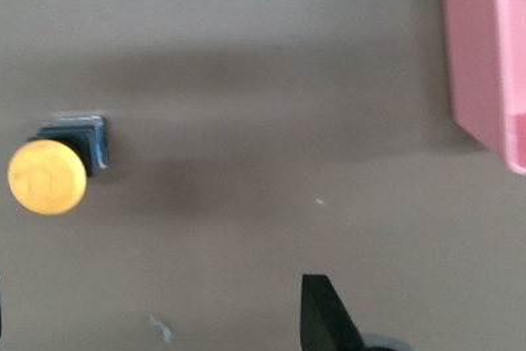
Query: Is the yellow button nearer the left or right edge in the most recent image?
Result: Left
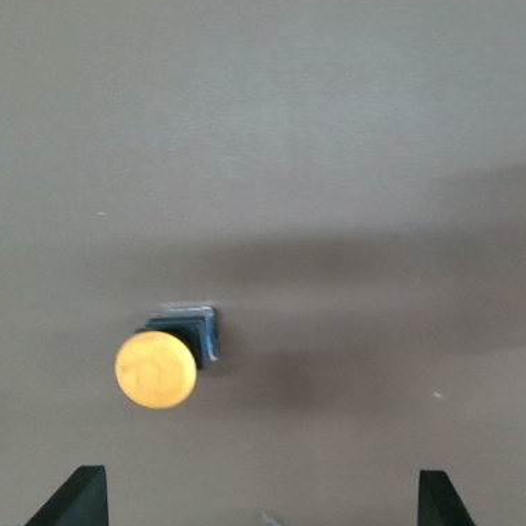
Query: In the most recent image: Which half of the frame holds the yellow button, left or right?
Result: Left
